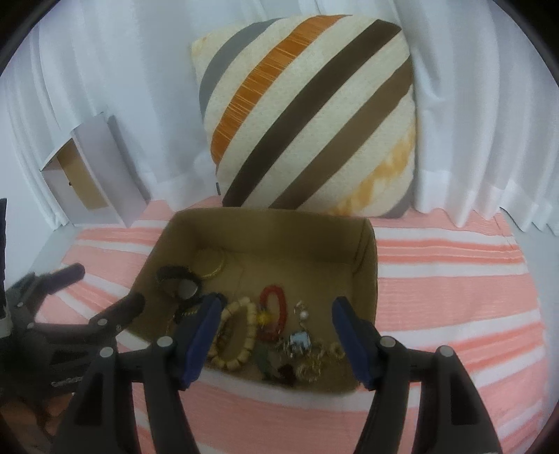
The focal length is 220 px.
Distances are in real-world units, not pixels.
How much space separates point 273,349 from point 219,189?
1.047ft

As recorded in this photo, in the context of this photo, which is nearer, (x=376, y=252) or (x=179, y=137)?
(x=376, y=252)

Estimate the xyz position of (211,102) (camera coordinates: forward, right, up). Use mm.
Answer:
(294, -107, 231)

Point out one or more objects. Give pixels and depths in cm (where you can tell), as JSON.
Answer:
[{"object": "striped cushion", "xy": [307, 115], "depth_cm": 26.8}, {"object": "open brown cardboard box", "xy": [265, 227], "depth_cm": 29.0}, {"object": "cream bead bracelet", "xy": [237, 331]}]

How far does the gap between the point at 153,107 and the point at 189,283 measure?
33.3cm

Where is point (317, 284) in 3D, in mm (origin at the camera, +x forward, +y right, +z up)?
(294, 59, -61)

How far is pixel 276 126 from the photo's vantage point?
0.29 metres

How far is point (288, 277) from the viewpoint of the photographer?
30.9cm

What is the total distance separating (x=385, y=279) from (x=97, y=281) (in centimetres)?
58.0

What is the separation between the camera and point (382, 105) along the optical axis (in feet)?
0.80

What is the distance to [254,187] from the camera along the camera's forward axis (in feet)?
1.19

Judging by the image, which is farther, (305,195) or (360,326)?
(305,195)

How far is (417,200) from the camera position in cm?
33.9

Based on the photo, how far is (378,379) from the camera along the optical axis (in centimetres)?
6.1

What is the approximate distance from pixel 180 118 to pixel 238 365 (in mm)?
430

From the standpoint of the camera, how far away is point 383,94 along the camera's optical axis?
23.4cm

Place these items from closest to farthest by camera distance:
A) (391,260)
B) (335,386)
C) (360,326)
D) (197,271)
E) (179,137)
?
(360,326) → (335,386) → (391,260) → (197,271) → (179,137)

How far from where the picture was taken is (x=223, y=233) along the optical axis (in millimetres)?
321
